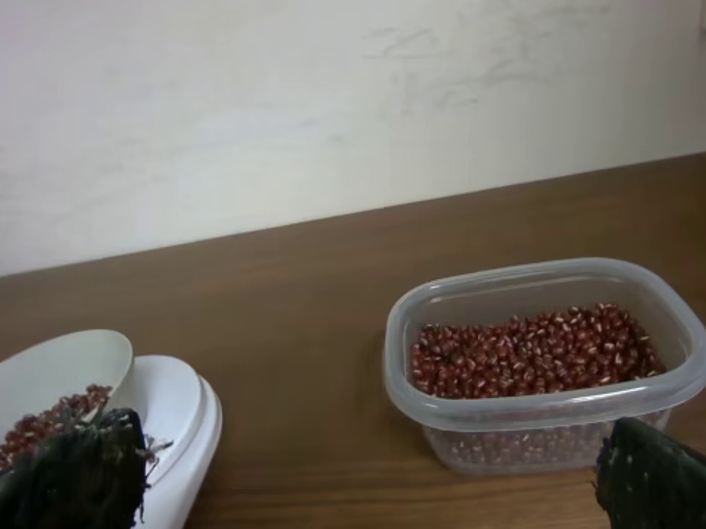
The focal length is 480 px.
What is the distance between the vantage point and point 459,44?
529mm

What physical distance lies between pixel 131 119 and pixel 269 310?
0.321 metres

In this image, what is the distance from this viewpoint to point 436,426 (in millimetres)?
227

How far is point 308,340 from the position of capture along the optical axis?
1.379 feet

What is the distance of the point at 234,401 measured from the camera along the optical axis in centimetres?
37.3

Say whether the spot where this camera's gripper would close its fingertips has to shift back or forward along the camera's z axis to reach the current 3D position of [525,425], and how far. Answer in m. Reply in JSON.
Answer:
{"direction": "forward", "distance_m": 0.121}

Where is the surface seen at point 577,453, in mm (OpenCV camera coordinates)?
(117, 98, 241)

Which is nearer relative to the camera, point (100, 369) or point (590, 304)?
point (590, 304)

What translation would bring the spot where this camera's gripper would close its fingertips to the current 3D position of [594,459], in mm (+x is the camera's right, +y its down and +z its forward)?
(123, 69, 150)

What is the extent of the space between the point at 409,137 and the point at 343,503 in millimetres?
433

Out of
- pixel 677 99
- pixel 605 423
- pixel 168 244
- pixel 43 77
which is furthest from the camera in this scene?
pixel 168 244

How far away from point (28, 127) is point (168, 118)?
0.182 metres

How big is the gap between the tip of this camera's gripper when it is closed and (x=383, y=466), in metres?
0.214

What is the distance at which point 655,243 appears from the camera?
1.378ft

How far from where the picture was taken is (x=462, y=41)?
52.7 cm

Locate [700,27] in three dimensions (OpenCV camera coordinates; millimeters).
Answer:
(383, -262, 498)

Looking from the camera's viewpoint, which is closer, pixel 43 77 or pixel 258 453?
pixel 258 453

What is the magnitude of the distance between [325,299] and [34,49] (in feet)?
1.504

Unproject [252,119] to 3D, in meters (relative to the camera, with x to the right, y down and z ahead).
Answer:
(-0.122, -0.177, 0.589)

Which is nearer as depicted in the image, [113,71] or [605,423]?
[605,423]

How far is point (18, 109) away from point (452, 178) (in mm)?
545

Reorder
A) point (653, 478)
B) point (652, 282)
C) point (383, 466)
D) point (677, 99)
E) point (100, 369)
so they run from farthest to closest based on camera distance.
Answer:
1. point (677, 99)
2. point (100, 369)
3. point (383, 466)
4. point (652, 282)
5. point (653, 478)

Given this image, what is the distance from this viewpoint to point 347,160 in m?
0.604

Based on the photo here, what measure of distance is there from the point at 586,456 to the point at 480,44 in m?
0.450

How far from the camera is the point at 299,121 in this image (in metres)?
0.585

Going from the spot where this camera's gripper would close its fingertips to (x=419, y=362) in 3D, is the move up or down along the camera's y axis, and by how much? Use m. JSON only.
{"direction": "down", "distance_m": 0.024}

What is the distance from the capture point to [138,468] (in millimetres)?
94
